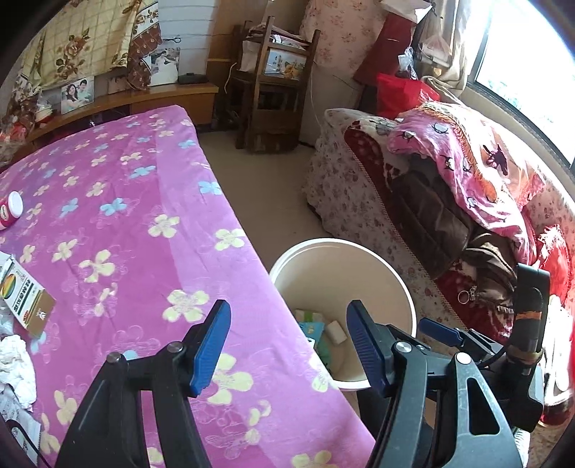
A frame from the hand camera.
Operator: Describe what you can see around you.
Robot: You are in a cluttered room, with a table under a flowery cloth on the left and a round, pale bucket holding a few items beside it. On the right, a seat is piled with patterned fabrics near a window, and a wooden chair stands at the back. Your black gripper fingers reach in from the bottom of the view.
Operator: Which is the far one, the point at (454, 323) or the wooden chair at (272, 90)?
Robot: the wooden chair at (272, 90)
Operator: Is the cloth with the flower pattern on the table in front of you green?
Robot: No, the flower-patterned cloth on the table is pinkish purple.
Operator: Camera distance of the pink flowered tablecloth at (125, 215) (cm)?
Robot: 22 cm
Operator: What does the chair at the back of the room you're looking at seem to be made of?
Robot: It seems to be made of dark wood.
